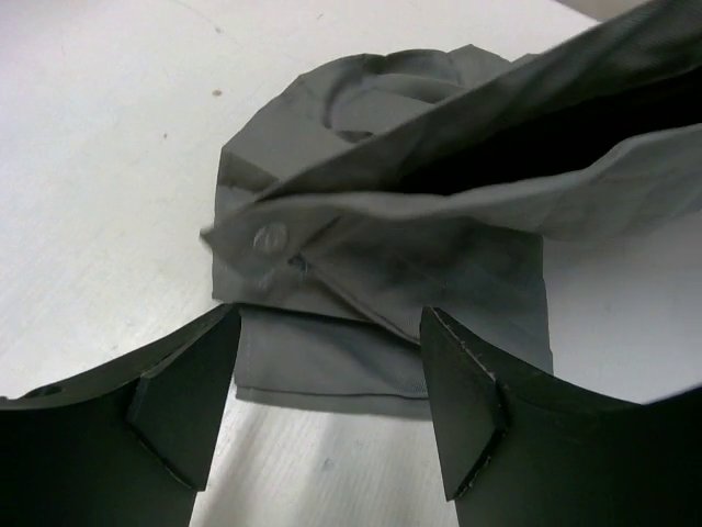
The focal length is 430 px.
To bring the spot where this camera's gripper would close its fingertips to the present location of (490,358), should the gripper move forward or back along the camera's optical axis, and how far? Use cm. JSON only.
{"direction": "back", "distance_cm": 5.4}

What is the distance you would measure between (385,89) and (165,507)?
27.6 cm

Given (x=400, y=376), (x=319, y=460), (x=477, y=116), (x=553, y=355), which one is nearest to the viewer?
(x=477, y=116)

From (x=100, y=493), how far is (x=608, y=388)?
0.916 feet

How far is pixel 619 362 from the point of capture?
0.270 meters

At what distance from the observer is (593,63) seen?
15.2 centimetres

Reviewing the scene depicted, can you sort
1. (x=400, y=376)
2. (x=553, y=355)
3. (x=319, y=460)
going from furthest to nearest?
(x=553, y=355)
(x=400, y=376)
(x=319, y=460)

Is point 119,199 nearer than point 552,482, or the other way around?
point 552,482

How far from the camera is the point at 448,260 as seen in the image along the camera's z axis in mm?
254

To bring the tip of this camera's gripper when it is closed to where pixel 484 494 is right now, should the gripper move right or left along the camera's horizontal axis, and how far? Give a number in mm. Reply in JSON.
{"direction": "right", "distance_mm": 32}

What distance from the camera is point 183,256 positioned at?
24.0cm

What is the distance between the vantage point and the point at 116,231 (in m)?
0.238

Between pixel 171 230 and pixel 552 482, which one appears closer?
pixel 552 482

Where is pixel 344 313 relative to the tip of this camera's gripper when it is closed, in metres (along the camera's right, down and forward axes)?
(0.007, 0.008, 0.080)

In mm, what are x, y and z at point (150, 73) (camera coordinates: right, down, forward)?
(-136, -137, 302)

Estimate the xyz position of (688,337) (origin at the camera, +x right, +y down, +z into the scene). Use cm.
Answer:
(23.9, 4.8, 29.4)

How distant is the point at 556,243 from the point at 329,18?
0.276 meters

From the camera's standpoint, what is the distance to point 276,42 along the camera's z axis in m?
0.350

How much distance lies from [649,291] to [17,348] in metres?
0.389

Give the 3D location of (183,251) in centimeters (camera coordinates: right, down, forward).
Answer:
(-8.9, -0.9, 24.1)

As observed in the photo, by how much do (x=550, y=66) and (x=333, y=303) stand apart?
143 mm

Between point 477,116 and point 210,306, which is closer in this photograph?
point 477,116

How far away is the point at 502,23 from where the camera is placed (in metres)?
0.453

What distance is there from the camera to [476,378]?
86mm

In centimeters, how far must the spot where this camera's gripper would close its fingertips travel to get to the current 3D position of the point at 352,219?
7.0

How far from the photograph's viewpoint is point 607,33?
14.3 centimetres

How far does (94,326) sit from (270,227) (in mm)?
100
